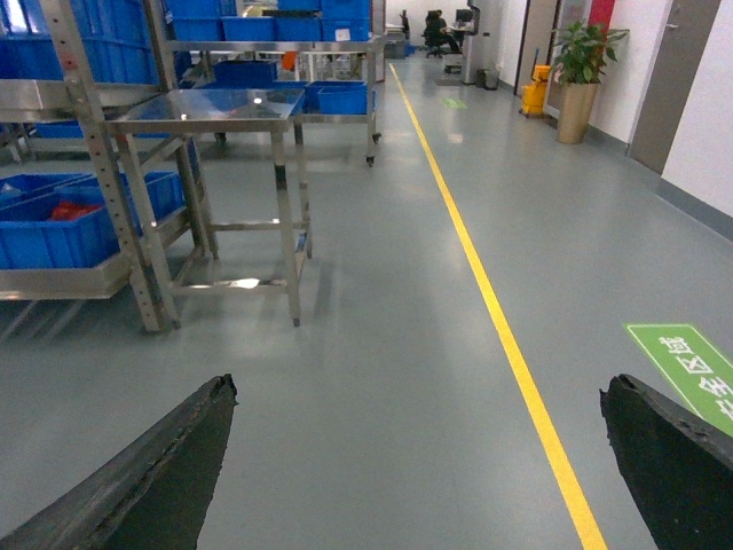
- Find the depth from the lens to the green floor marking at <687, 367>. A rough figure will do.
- 160 centimeters.
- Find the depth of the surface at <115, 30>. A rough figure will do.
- 161 centimeters.
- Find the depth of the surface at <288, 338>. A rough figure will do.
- 173 centimeters.
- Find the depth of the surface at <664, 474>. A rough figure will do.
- 8 centimeters.
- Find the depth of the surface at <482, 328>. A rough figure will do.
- 179 centimeters.
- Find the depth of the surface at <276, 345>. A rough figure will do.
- 169 centimeters.
